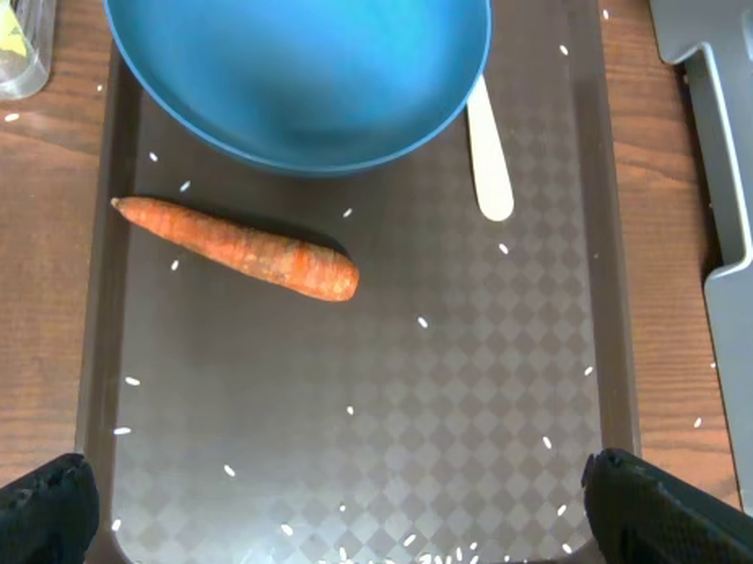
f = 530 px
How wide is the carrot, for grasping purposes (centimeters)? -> 2.1 cm
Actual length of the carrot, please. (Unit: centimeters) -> 12.4 cm
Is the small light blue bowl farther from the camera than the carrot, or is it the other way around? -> the small light blue bowl
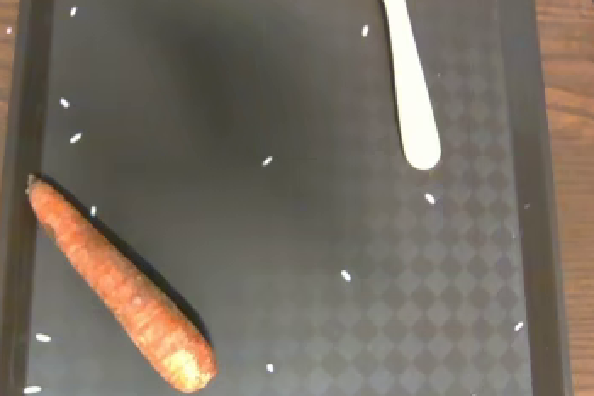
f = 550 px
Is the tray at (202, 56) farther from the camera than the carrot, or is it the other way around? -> the tray
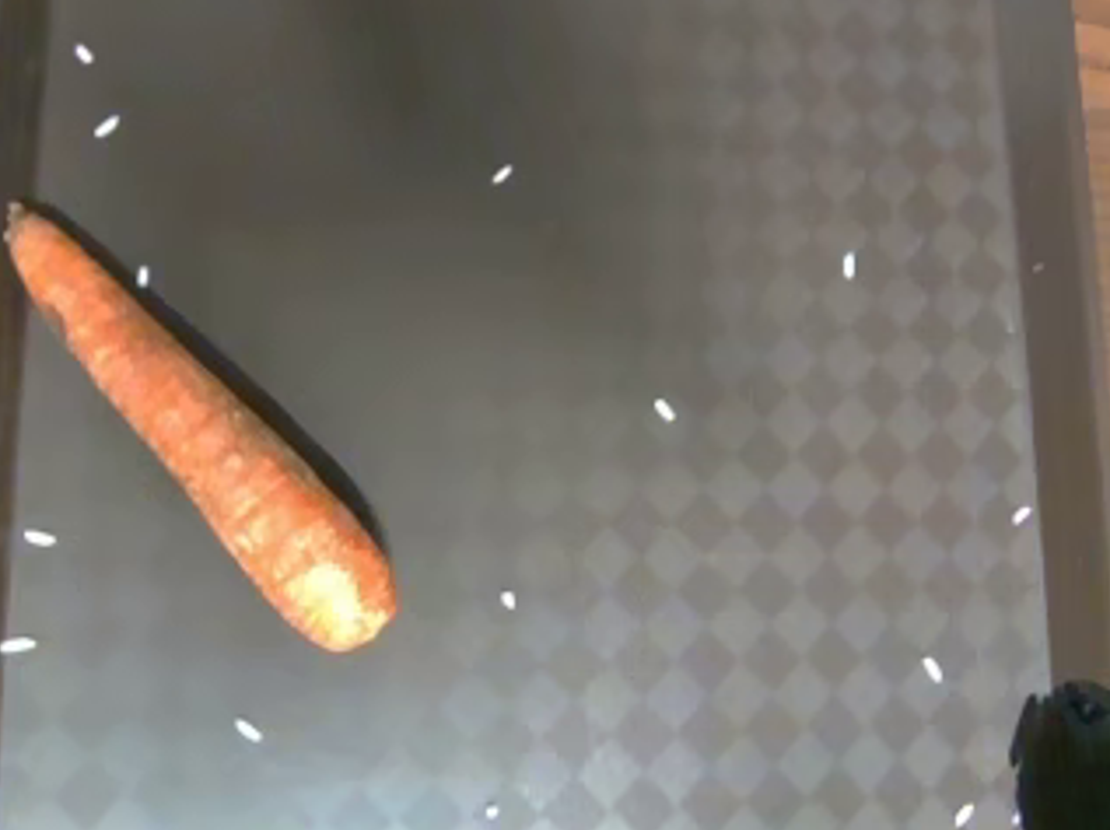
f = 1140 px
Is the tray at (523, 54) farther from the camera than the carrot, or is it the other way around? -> the tray
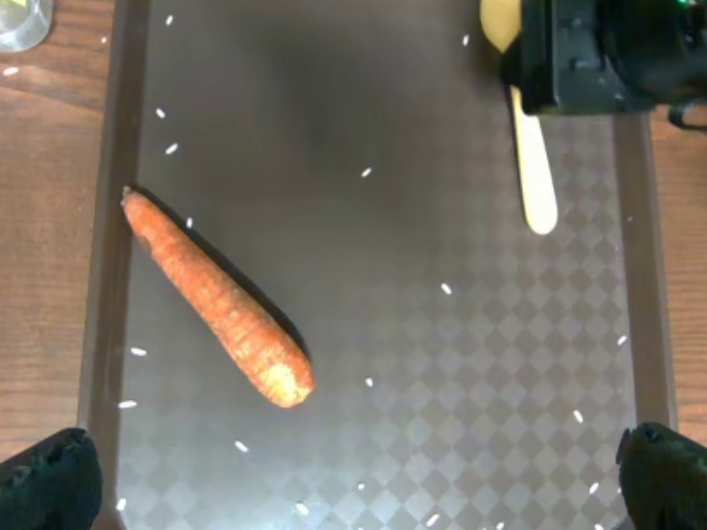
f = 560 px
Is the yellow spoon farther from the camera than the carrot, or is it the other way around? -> the yellow spoon
